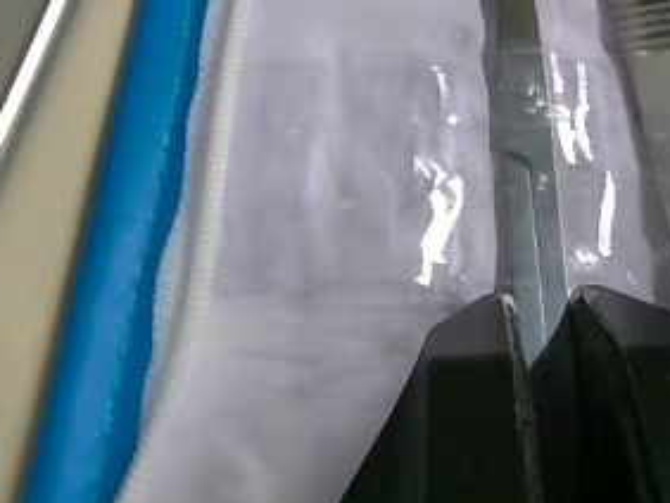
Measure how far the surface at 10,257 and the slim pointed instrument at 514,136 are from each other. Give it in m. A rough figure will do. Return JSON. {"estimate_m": 0.06}
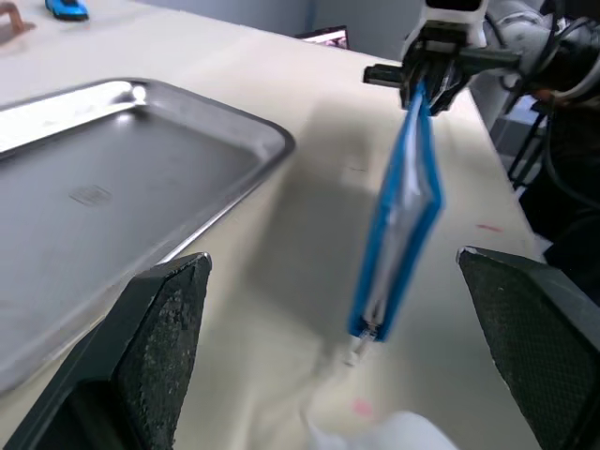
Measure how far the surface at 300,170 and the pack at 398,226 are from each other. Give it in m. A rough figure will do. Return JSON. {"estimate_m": 0.19}
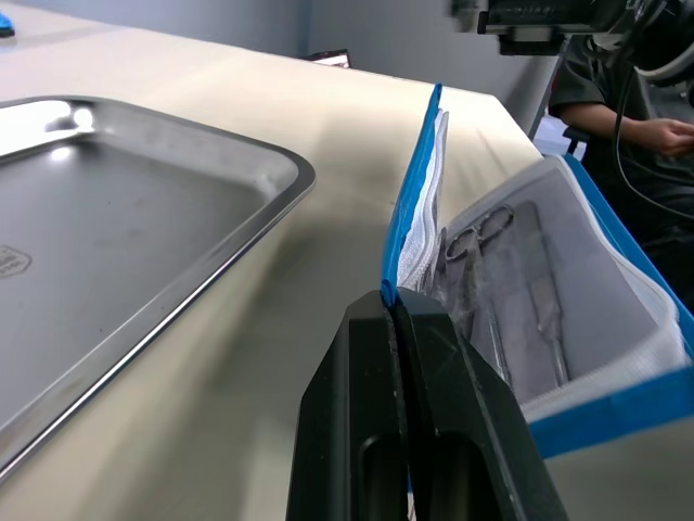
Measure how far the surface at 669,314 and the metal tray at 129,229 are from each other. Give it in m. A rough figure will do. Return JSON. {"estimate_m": 0.24}
